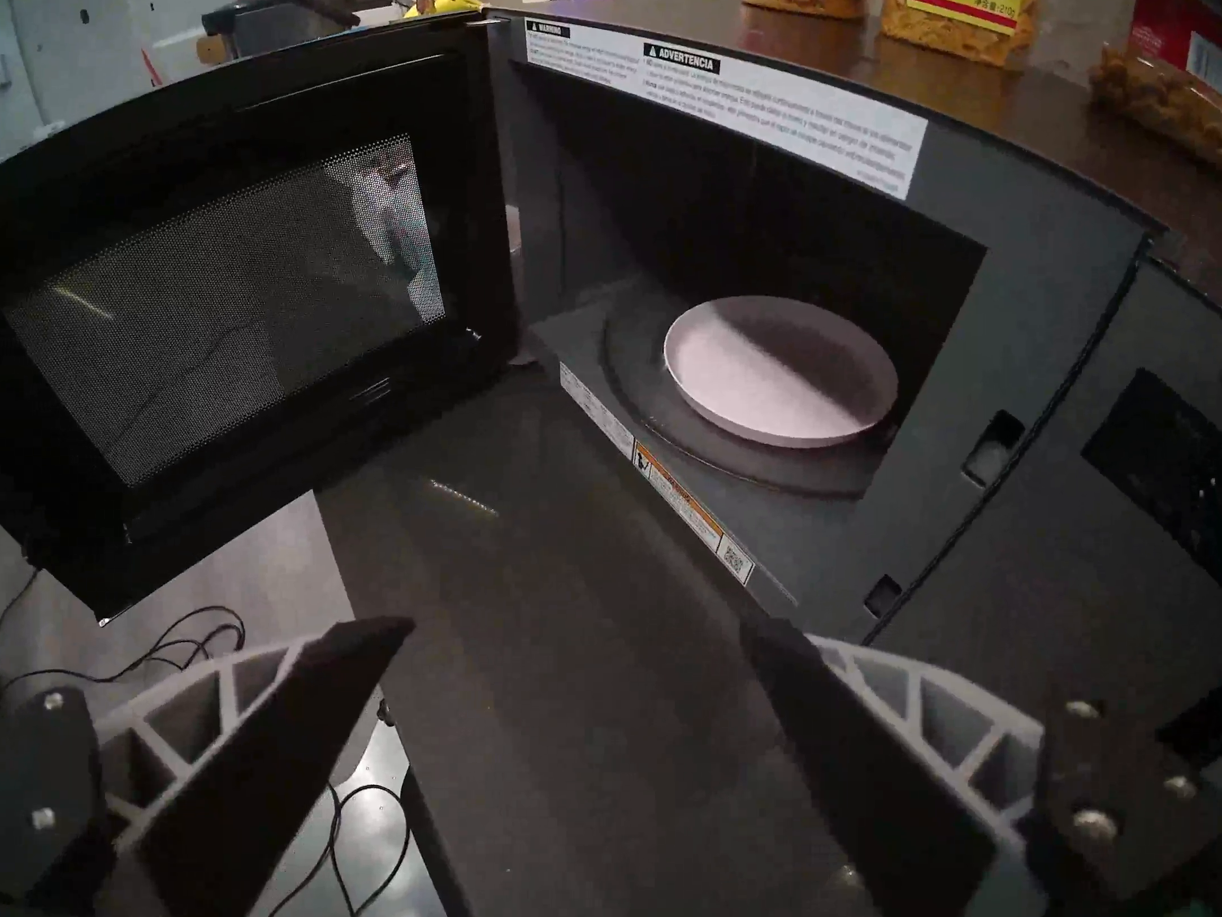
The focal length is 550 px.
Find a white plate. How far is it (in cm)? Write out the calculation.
Position in the image: (783, 372)
Edge pixels: (664, 345), (895, 398)
Span in pixels = sqrt((895 - 664)^2 + (398 - 345)^2) = 237 px
Physical span: about 18.2 cm
Distance = focal length * physical span / span in pixels = 550 * 18.2 / 237 = 42.2 cm
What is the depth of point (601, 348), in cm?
47.8
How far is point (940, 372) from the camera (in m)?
0.19
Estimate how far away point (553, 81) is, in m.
0.38
